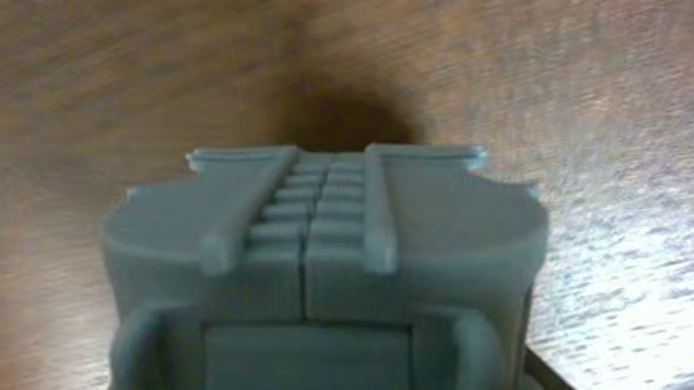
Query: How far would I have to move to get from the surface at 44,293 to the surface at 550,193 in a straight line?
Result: 14 cm
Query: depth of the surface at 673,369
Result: 13 cm
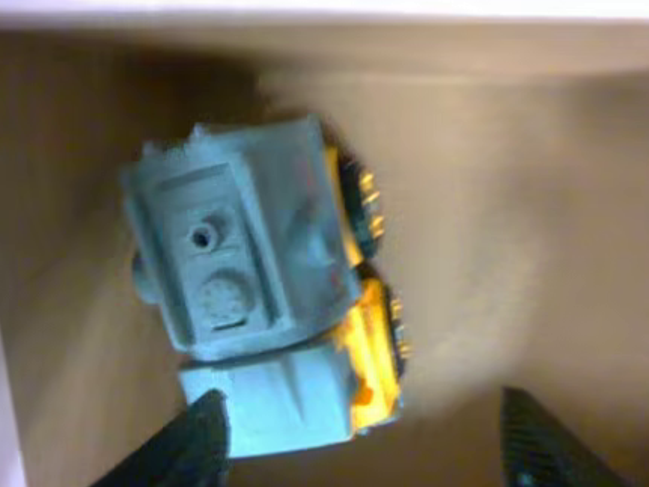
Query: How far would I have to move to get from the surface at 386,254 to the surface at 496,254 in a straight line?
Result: 4 cm
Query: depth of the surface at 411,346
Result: 18 cm
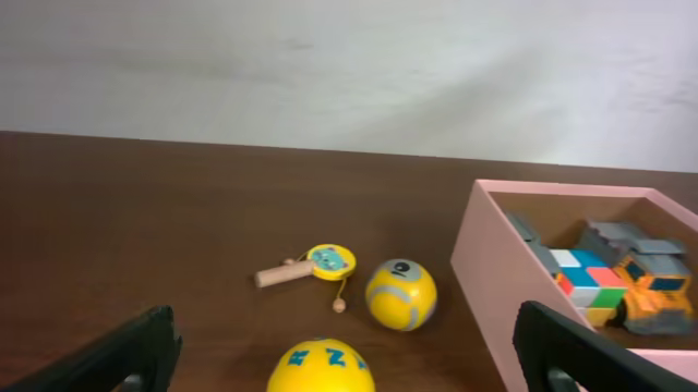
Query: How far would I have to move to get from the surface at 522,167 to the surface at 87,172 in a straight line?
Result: 69 cm
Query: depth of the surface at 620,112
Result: 62 cm
